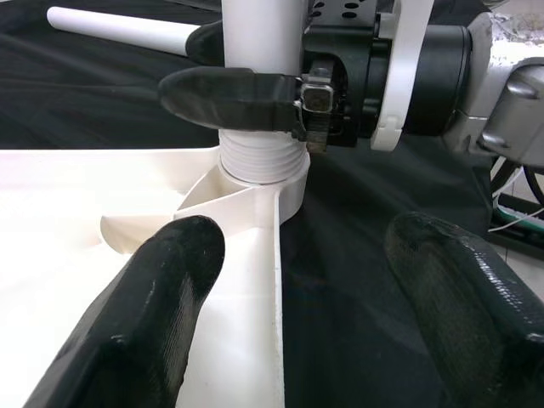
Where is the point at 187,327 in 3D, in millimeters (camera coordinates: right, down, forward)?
(-19, 27, 74)

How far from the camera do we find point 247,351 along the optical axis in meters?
0.158

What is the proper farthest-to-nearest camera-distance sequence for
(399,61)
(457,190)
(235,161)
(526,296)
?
1. (457,190)
2. (235,161)
3. (399,61)
4. (526,296)

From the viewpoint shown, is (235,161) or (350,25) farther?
(235,161)

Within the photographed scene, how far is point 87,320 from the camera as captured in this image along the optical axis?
0.193 ft

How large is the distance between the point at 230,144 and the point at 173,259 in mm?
119

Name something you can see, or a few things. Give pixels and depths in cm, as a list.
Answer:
- corner socket (291,195): 20.7 cm

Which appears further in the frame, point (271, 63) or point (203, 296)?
point (271, 63)

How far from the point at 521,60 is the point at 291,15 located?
8.4 cm

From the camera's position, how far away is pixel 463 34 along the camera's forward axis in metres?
0.136

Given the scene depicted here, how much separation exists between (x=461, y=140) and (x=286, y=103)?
0.245ft

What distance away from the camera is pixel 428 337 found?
7.5 centimetres

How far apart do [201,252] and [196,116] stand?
0.298ft

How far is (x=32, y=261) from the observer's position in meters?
0.190

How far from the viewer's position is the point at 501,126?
13.3 centimetres

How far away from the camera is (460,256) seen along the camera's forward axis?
7.0 centimetres

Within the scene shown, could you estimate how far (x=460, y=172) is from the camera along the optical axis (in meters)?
0.270

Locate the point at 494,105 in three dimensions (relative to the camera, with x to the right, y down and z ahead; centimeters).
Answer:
(8.3, -3.6, 13.0)
